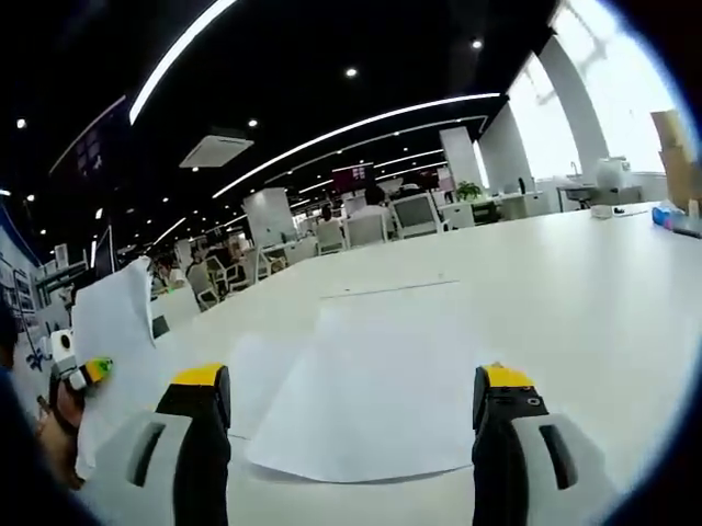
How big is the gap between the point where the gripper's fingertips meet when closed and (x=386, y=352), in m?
0.132

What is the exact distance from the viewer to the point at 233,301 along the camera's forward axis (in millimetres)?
701

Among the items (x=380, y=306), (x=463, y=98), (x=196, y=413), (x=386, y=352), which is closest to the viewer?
(x=196, y=413)

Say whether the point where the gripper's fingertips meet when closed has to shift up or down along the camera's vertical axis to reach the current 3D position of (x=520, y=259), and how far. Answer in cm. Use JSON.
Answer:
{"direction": "up", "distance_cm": 7.1}

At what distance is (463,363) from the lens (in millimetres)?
190

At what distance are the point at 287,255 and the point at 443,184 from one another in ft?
13.382

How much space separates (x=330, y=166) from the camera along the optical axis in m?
5.222

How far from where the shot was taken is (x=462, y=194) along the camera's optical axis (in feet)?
10.251

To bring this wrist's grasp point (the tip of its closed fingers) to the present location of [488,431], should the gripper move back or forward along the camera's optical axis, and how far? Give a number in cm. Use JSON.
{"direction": "back", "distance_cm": 6.9}

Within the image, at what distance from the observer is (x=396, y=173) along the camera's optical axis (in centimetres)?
545.7

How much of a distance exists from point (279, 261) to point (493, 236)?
3.419 m

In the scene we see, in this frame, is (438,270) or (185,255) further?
(185,255)

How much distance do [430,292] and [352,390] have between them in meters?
0.239

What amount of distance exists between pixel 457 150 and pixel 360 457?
5985mm

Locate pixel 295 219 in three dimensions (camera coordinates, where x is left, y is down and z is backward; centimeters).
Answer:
(132.1, -111.3, -531.1)

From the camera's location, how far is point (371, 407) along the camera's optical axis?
0.171 metres

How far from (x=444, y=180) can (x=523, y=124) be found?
8.726 ft

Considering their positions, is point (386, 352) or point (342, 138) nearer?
point (386, 352)

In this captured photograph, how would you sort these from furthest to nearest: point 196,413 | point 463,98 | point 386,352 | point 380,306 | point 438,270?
point 463,98
point 438,270
point 380,306
point 386,352
point 196,413

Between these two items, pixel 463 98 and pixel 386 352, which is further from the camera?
pixel 463 98

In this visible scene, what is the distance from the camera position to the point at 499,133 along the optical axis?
12.154 ft

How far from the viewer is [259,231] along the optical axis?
4.925 m

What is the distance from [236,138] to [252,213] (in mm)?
2373

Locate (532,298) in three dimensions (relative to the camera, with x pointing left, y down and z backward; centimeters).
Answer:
(-25.1, 4.4, -24.6)

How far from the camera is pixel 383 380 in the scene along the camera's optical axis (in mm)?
203

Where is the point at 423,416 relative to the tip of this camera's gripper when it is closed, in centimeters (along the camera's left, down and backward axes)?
(-4.5, 6.1, -1.7)

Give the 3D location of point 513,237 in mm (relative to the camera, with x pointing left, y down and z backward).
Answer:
(-486, -88, -565)
